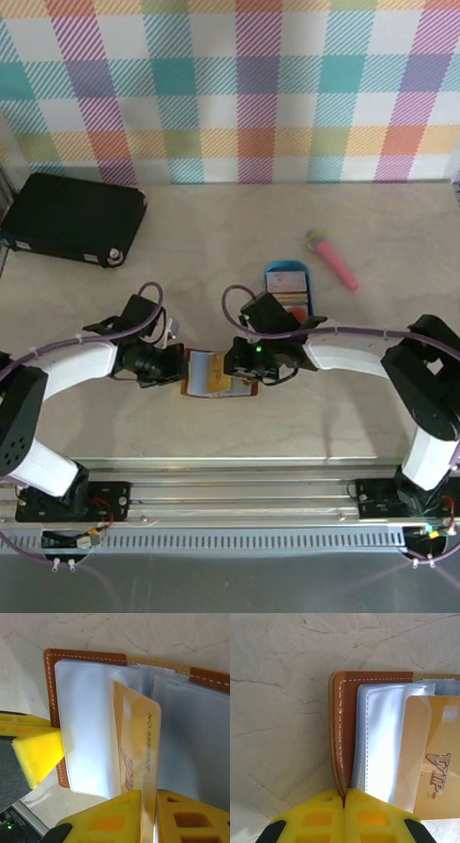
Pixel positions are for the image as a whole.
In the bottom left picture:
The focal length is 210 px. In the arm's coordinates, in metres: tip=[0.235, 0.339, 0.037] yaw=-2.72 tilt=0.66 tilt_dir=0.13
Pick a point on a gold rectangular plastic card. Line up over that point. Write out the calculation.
Gold rectangular plastic card: at (137, 749)
Going straight down, the gripper lands at: (148, 801)
Error right in the picture: about -0.004 m
Error up in the picture: about 0.025 m
Picture right, in the arm's axes = (cos(yaw), sin(yaw)) = (cos(-2.72), sin(-2.72)) = (-0.912, -0.409)
Picture up, in the arm's axes = (-sin(yaw), cos(yaw)) = (0.409, -0.912)
Move = error right * picture right + error up * picture up = -0.004 * (-0.912, -0.409) + 0.025 * (0.409, -0.912) = (0.014, -0.021) m
Goal = tip + move = (0.235, 0.339) + (0.014, -0.021) = (0.249, 0.318) m
Distance to move = sqrt(0.014^2 + (-0.021)^2) = 0.025 m
Lined up before moving (within 0.02 m)? 0.025 >= 0.02, so no
